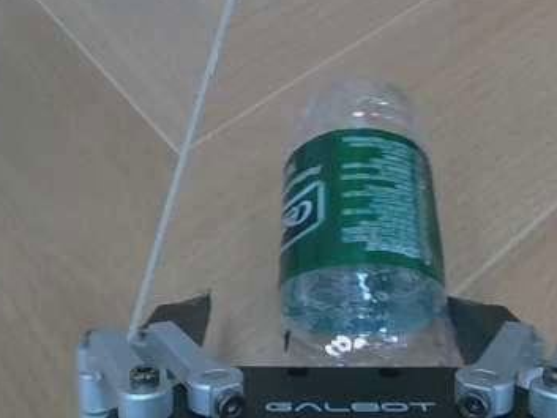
**the depth at the green bottle at pixel (360, 207)? No need to be exact.**
Approx. 21 centimetres

**Out of the point at (177, 257) and the point at (29, 70), which is closer in?**
The point at (177, 257)

**camera to the point at (161, 111) distance pls
No need to be exact.**
Approx. 33 centimetres

**Work out how far the point at (29, 70) is from the green bottle at pixel (360, 207). No need to be exact.**
Approx. 25 centimetres

**Is the point at (406, 338) nearer to the camera than the point at (512, 291), or the other way round?**
The point at (406, 338)

